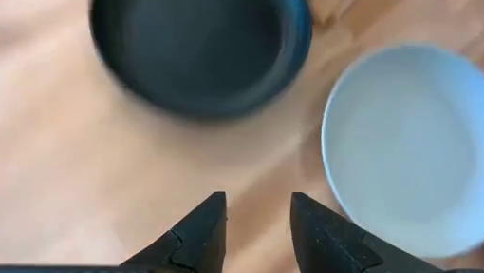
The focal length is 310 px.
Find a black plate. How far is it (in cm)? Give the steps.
Position in the image: (201, 40)
Opposite edges: (97, 48), (307, 48)
Apparent size = 307 - 97 = 210 px
Real size ≈ 18.2 cm
Depth = focal length · real size / apparent size = 310 · 18.2 / 210 = 26.9 cm
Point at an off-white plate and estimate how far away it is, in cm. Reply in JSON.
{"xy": [420, 151], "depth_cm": 30.3}
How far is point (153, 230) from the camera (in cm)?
26.4
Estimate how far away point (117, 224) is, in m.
0.261
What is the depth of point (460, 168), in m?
0.305
